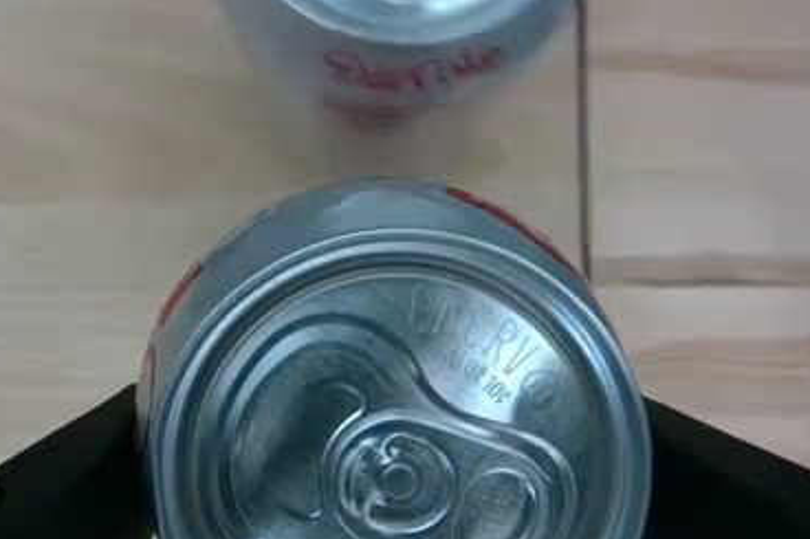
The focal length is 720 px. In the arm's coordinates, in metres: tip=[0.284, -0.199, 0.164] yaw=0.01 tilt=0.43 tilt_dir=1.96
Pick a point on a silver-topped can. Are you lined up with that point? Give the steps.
Silver-topped can: at (388, 458)
Going straight down, the gripper lands at: (379, 419)
Offset right in the image: about 0.003 m
Offset up in the image: about 0.000 m
Image right, in the arm's axes = (cos(yaw), sin(yaw)) = (cos(0.01), sin(0.01)) = (1.000, 0.010)
Image up, in the arm's axes = (-sin(yaw), cos(yaw)) = (-0.010, 1.000)
Move = offset right * image right + offset up * image up = 0.003 * (1.000, 0.010) + 0.000 * (-0.010, 1.000) = (0.003, 0.000) m
Target = tip + move = (0.284, -0.199) + (0.003, 0.000) = (0.287, -0.199) m
Length of the move = sqrt(0.003^2 + 0.000^2) = 0.003 m
Lined up (within 0.02 m)? 0.003 < 0.02, so yes
